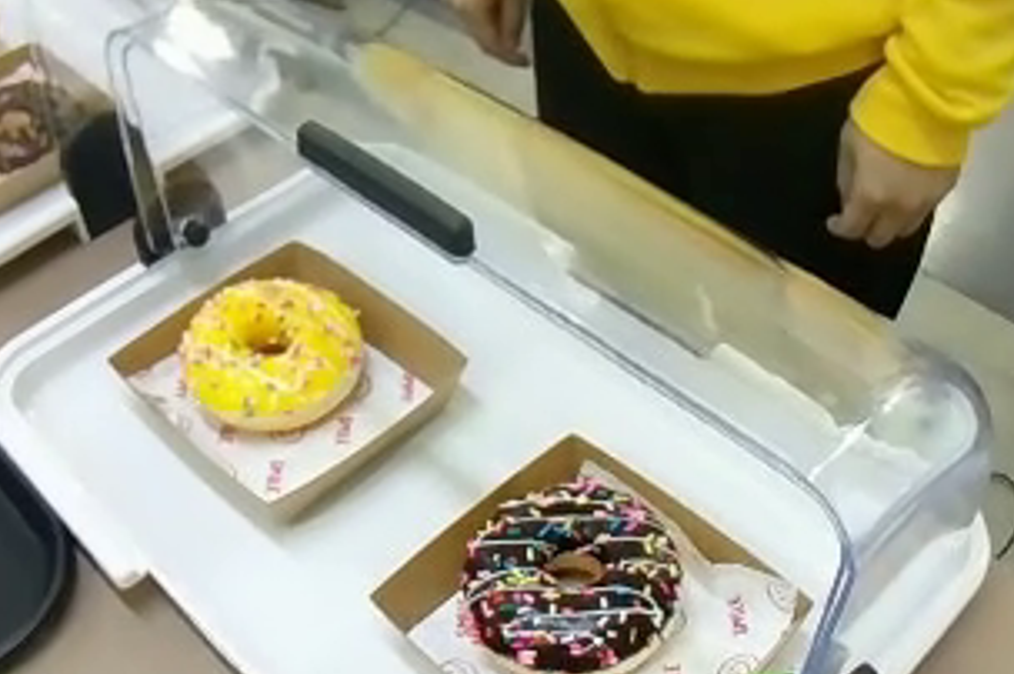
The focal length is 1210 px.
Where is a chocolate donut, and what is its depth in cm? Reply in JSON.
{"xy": [575, 572], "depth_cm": 49.3}
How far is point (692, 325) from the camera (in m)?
0.40
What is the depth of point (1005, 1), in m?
0.69
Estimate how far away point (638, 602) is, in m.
0.49
